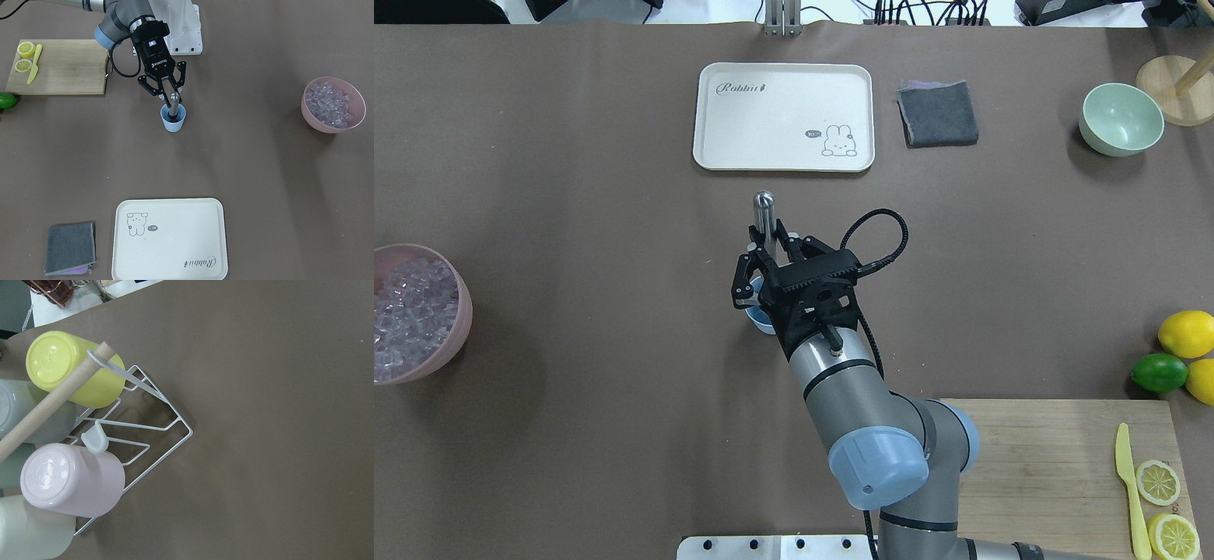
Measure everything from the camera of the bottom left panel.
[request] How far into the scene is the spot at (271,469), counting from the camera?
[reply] around 343 mm
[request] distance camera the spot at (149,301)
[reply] around 413 mm
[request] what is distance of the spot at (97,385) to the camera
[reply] around 279 mm
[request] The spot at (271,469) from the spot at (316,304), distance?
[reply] around 224 mm
